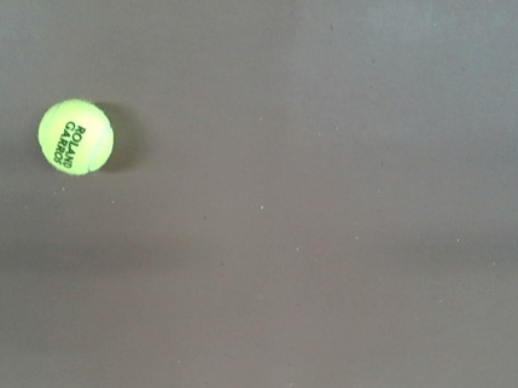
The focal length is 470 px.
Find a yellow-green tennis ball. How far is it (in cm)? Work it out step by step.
Pixel: (75, 129)
Endpoints: (64, 102), (87, 172)
Size in pixels = sqrt((87 - 64)**2 + (172 - 102)**2) = 74 px
Real size ~ 6.5 cm
Depth = focal length * real size / size in pixels = 470 * 6.5 / 74 = 41.3 cm
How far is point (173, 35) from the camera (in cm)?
44.0
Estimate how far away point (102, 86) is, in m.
0.459
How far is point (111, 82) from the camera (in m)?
0.458
